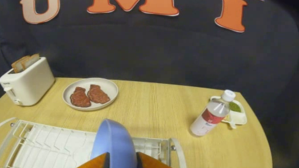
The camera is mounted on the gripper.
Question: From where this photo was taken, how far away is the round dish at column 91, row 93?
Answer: 459 millimeters

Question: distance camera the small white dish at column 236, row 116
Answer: 474 millimeters

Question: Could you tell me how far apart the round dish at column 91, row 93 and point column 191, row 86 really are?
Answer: 422 millimeters

